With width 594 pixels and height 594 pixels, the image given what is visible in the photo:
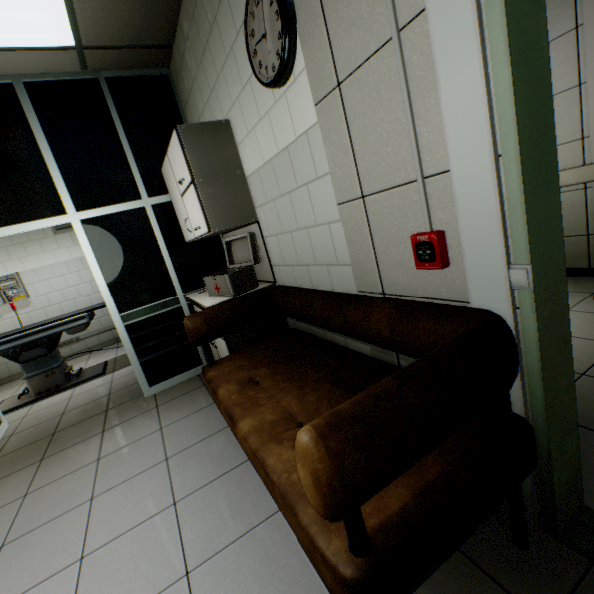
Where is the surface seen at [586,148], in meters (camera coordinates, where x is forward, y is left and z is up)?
(3.19, -2.88, 1.48)

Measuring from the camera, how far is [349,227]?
1.68 m

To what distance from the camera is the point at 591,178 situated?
3.20 metres

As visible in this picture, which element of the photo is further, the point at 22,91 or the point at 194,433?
the point at 22,91

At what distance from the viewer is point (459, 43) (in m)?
0.92

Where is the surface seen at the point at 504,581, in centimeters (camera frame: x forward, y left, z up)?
(116, -75, -103)

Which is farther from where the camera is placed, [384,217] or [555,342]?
[384,217]

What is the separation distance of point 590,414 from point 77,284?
24.3ft

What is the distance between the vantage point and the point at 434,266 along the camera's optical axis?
4.03ft

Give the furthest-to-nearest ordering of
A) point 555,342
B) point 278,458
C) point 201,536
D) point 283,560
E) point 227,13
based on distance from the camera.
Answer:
1. point 227,13
2. point 201,536
3. point 283,560
4. point 278,458
5. point 555,342

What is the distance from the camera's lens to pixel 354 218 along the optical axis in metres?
1.62

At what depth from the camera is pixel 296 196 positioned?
2.04 m

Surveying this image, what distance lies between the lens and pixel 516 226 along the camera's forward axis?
3.22ft

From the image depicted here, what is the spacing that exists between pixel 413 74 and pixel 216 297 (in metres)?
2.23

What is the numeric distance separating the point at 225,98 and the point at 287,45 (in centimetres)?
110

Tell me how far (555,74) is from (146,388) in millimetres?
5368

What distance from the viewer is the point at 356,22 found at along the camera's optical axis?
122cm

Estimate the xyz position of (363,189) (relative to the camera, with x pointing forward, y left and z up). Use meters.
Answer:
(1.49, -0.31, 0.50)

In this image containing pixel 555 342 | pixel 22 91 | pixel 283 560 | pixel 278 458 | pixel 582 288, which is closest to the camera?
pixel 555 342

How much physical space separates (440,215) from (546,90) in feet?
1.44

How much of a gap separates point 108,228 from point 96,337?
4.07m

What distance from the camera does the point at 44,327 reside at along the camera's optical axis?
444cm

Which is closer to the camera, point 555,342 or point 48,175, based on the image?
point 555,342
